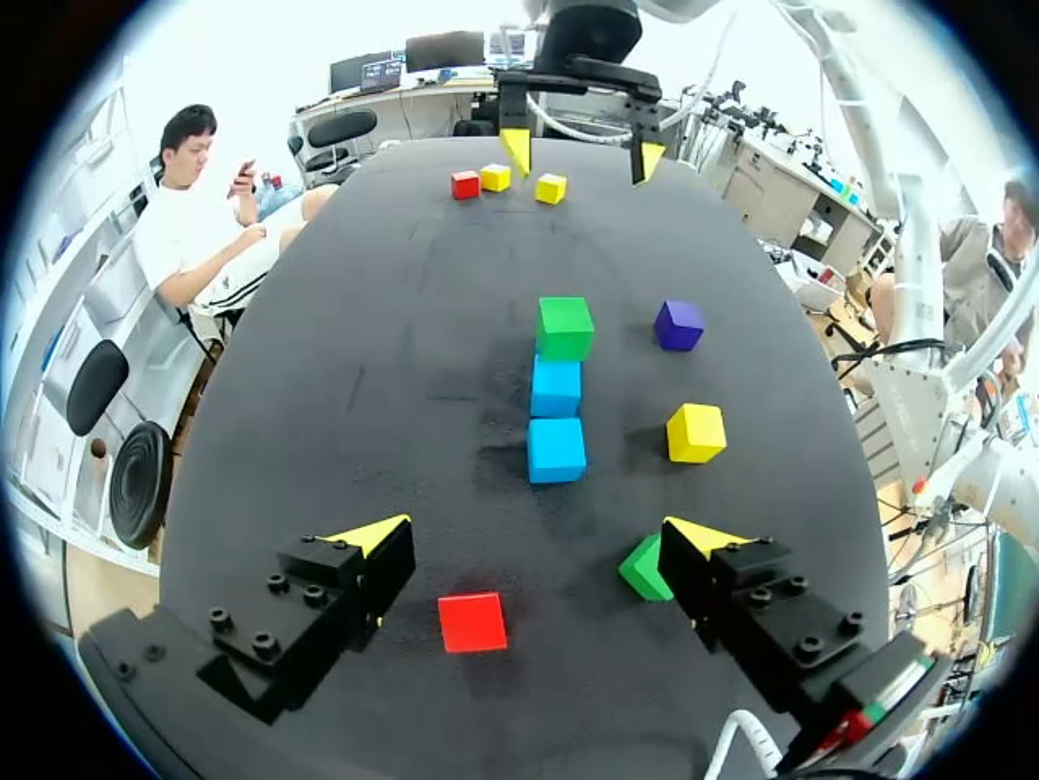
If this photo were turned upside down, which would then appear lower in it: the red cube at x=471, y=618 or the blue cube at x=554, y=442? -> the blue cube
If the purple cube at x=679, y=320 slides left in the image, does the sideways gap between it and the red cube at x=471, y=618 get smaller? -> yes
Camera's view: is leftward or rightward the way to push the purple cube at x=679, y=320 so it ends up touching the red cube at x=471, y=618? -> leftward
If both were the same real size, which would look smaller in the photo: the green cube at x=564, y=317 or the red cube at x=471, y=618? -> the green cube
